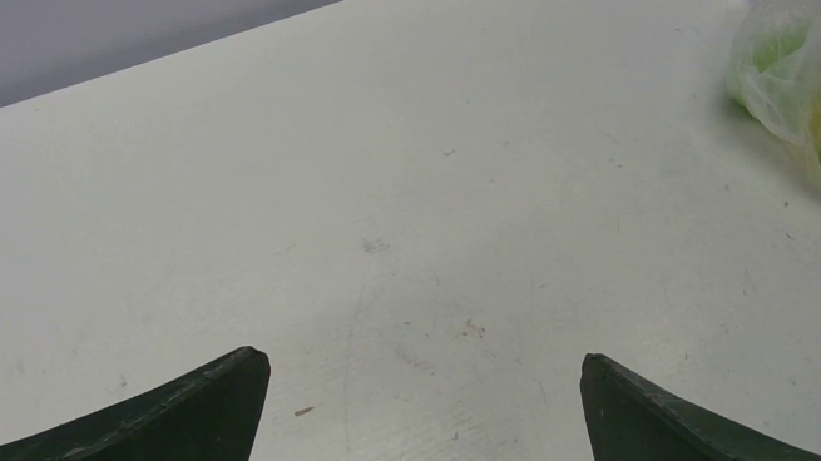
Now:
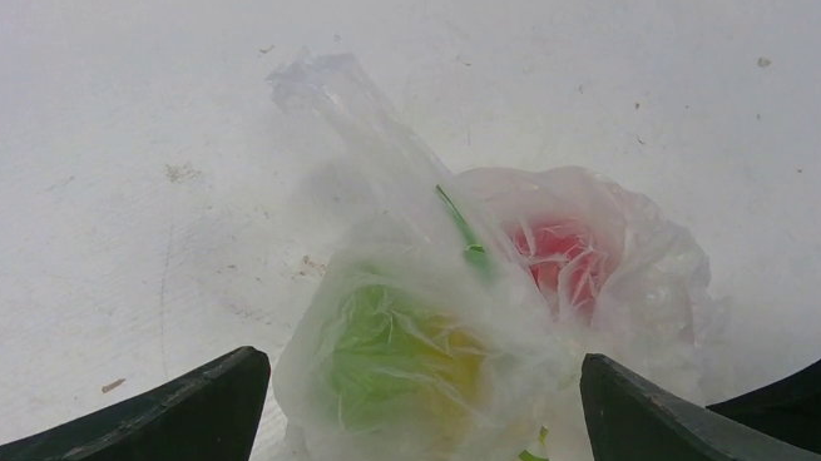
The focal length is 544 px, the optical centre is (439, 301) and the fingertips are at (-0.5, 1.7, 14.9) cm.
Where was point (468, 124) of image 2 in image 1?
[617, 215]
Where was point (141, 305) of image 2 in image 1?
[332, 348]
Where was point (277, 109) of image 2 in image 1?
[454, 199]
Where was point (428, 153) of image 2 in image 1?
[580, 238]
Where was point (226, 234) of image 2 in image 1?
[404, 297]
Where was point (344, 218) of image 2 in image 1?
[503, 290]
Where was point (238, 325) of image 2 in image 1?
[408, 372]
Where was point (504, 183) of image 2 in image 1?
[651, 268]
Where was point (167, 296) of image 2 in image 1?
[353, 343]
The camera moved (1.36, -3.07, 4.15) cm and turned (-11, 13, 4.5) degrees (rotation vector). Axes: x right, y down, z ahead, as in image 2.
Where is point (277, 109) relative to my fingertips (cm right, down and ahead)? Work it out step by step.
Match in image 1: (454, 199)
Lens distortion: small
Without the rotation = (454, 199) rotated by (11, -13, -4.5) degrees = (313, 86)
Shift in x = 313 - 277 = 36 px
Pixels from centre = 313 - 439 = -126 px
Depth = (focal length × move right - pixels from centre × move ahead) / shift = (544 × 1.36 - (-126) × 4.15) / 36 = (739.84 - (-522.9)) / 36 = 1262.74 / 36 = 35.1 cm
Right of the camera = (x - centre x) × depth / focal length = (277 - 439) × 35.1 / 544 = -10.5 cm
Down from the camera = (y - centre y) × depth / focal length = (109 - 301) × 35.1 / 544 = -12.4 cm
From the fingertips = (right, down, depth) - fingertips = (-10.5, -12.4, 35.1) - (-0.5, 1.7, 14.9) = (-10.0, -14.1, 20.2) cm
Between the fingers? no
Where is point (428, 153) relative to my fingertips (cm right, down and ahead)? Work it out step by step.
Match in image 1: (580, 238)
Lens distortion: small
Without the rotation = (580, 238) rotated by (11, -13, -4.5) degrees = (447, 126)
Shift in y = 126 - 153 = -27 px
Pixels from centre = 126 - 301 = -175 px
Depth = (focal length × move down - pixels from centre × move ahead) / shift = (544 × (-3.07) - (-175) × 4.15) / (-27) = (-1670.08 - (-726.25)) / (-27) = -943.83 / (-27) = 35.0 cm
Right of the camera = (x - centre x) × depth / focal length = (428 - 439) × 35.0 / 544 = -0.7 cm
Down from the camera = (y - centre y) × depth / focal length = (153 - 301) × 35.0 / 544 = -9.5 cm
From the fingertips = (right, down, depth) - fingertips = (-0.7, -9.5, 35.0) - (-0.5, 1.7, 14.9) = (-0.2, -11.2, 20.1) cm
Between the fingers? no
